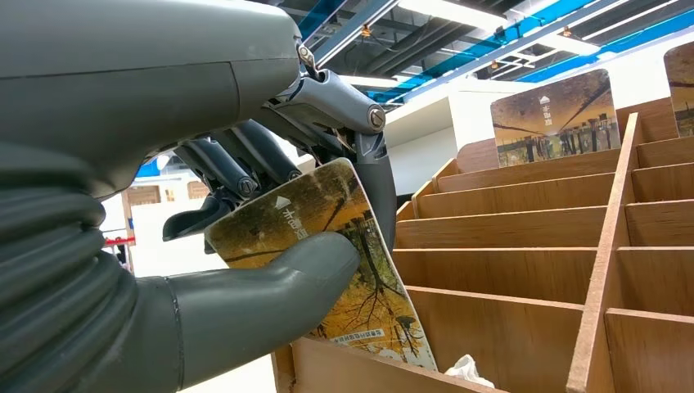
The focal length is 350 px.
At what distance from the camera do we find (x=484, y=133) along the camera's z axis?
1.582 feet
